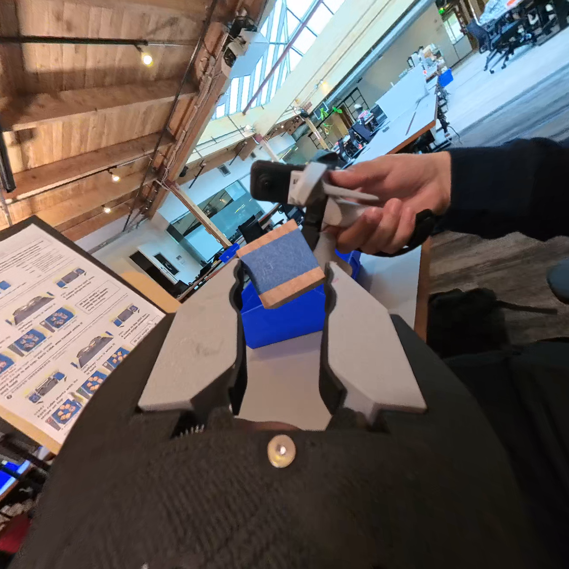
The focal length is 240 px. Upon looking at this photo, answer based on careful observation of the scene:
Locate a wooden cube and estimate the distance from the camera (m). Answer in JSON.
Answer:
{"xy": [280, 265], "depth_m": 0.136}

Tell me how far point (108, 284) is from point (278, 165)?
1.700 feet

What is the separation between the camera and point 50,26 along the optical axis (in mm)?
2238

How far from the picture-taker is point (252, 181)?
0.919ft

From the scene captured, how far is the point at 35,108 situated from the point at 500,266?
442.4 centimetres

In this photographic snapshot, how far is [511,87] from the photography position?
320.6cm

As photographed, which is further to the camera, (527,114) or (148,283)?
(527,114)

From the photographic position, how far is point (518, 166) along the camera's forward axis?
0.740ft

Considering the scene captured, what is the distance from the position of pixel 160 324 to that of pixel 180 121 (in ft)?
20.439

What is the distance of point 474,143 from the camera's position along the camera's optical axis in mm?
2656

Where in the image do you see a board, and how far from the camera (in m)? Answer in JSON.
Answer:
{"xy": [61, 332], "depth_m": 0.488}

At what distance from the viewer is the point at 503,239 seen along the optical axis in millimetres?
1332

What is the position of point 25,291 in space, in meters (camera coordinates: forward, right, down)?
(0.497, -0.540, 0.014)

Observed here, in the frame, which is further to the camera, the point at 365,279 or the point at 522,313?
the point at 522,313

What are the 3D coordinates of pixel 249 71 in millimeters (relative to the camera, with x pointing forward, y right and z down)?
(3647, -541, -3253)

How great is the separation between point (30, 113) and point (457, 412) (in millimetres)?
4144

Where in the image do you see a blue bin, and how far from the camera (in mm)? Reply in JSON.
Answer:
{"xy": [283, 323], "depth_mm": 449}

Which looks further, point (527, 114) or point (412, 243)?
point (527, 114)

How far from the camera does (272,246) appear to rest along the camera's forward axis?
138 millimetres

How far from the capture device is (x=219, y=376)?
6.9 centimetres
